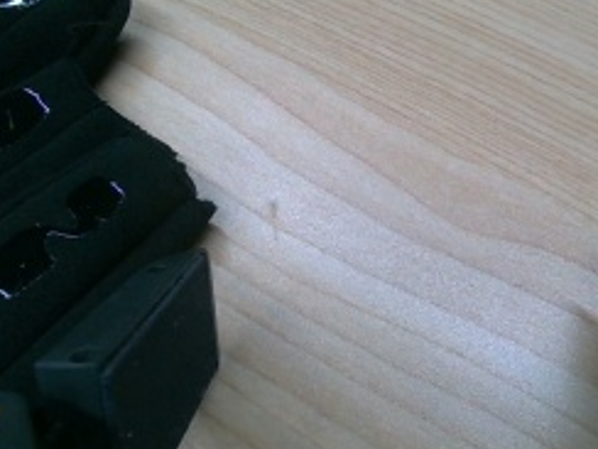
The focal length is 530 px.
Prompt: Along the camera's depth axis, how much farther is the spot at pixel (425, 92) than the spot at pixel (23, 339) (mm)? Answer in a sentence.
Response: I'd say 38 millimetres.

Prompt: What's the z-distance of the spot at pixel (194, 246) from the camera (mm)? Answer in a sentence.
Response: The spot at pixel (194, 246) sits about 119 millimetres away.

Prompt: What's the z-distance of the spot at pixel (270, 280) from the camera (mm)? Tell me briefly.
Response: Maybe 112 millimetres.

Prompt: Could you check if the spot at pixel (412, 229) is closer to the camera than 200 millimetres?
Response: Yes.

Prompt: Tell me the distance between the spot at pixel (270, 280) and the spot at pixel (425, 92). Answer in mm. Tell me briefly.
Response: ~64 millimetres

